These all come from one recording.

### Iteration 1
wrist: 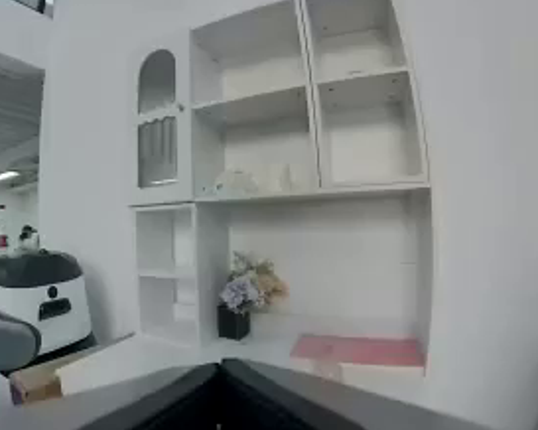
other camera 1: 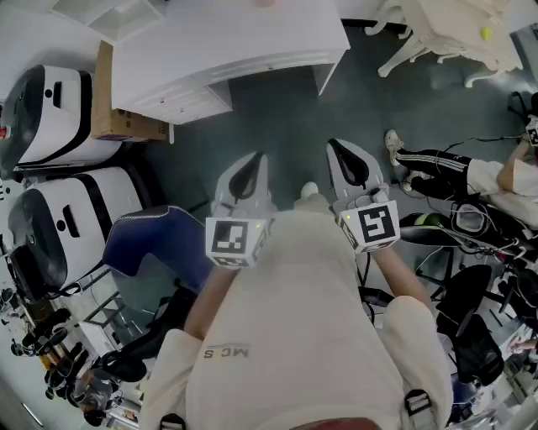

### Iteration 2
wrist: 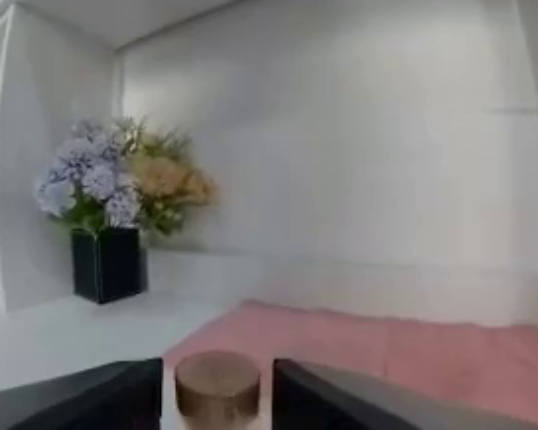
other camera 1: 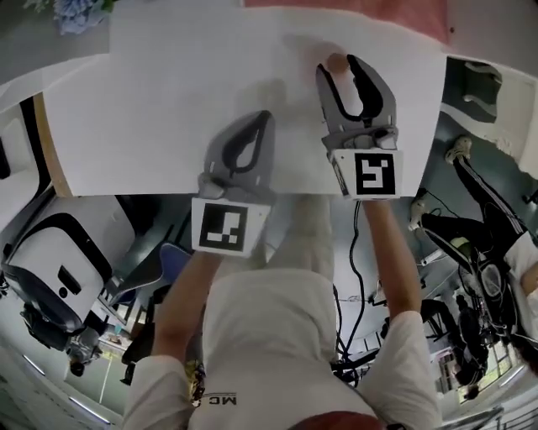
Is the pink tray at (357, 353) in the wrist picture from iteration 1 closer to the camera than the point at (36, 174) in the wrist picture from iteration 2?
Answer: no
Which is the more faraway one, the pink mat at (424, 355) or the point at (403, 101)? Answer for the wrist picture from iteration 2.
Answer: the point at (403, 101)
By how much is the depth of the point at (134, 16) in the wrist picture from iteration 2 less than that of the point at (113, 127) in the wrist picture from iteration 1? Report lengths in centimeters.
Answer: 84.3 centimeters
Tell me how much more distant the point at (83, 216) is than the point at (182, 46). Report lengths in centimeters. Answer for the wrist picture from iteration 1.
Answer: 44.6 centimeters
